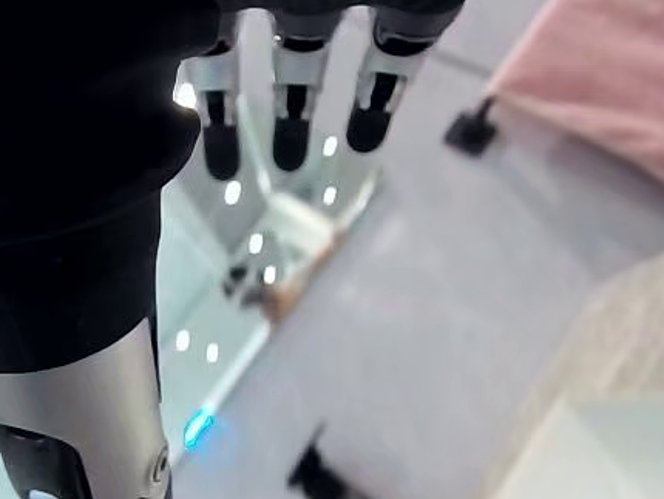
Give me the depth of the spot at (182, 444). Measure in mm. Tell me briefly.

The range from the camera to the spot at (182, 444) is 585 millimetres.

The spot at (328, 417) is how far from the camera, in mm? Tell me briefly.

In this image, the depth of the spot at (328, 417) is roughly 586 millimetres.

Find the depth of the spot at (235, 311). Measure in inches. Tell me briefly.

Along the camera's viewing axis, the spot at (235, 311) is 24.4 inches out.

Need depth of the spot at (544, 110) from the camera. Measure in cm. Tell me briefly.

From where the picture was taken, the spot at (544, 110) is about 61.7 centimetres away.

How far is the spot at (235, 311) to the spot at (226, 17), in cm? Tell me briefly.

Between the spot at (235, 311) and the spot at (226, 17), the distance is 53.2 centimetres.

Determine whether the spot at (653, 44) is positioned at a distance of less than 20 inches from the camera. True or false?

false

